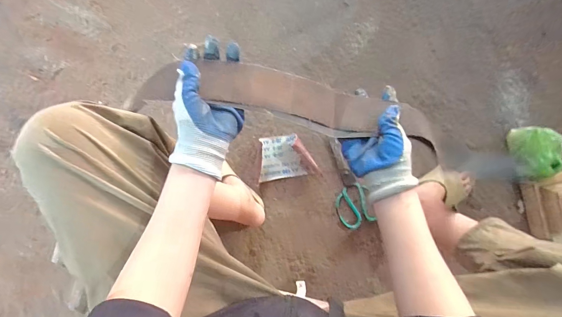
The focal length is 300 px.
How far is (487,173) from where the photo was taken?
702mm

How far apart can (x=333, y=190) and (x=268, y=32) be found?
44.0 centimetres

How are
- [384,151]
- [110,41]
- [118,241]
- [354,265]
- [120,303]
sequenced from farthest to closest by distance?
[110,41] > [354,265] > [384,151] > [118,241] > [120,303]

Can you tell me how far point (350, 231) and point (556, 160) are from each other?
47.1 centimetres

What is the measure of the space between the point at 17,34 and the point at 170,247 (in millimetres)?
874

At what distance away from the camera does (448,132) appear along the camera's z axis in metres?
0.737

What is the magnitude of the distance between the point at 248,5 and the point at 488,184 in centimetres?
75.1

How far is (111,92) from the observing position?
0.771 metres

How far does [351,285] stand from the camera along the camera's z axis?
0.719 metres

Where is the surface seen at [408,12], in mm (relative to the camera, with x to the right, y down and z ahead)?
(337, -384, 783)

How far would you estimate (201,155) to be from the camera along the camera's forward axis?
347mm

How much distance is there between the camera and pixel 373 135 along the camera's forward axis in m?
0.421

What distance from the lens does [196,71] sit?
0.369 m

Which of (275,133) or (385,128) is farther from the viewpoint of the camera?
(275,133)

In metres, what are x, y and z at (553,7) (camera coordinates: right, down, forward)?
(0.682, -0.377, 0.736)

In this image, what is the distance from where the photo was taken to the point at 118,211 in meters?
0.342

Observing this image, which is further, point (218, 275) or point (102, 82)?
point (102, 82)

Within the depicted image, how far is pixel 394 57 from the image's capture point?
2.530 feet

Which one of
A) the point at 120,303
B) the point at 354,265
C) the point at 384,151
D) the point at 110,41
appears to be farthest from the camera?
the point at 110,41

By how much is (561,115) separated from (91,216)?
3.245 feet

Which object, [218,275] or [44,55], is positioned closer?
[218,275]

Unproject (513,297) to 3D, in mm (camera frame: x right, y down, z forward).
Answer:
(297, 178, 375)

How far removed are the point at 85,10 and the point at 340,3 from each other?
67.9cm
